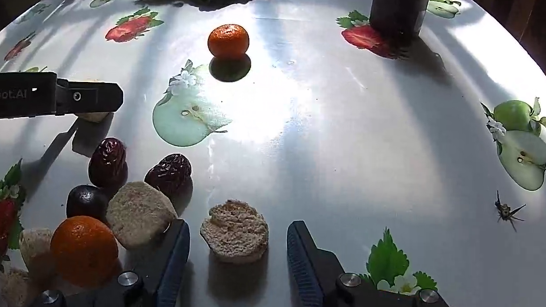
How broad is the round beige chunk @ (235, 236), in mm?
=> My estimate is 26 mm.
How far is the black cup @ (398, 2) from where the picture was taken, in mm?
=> It's about 189 mm away.
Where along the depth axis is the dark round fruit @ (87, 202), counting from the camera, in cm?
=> Maybe 12.8 cm.
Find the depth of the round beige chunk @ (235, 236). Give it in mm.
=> The depth is 110 mm.
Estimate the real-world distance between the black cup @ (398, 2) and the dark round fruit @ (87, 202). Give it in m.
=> That's roughly 0.286 m.
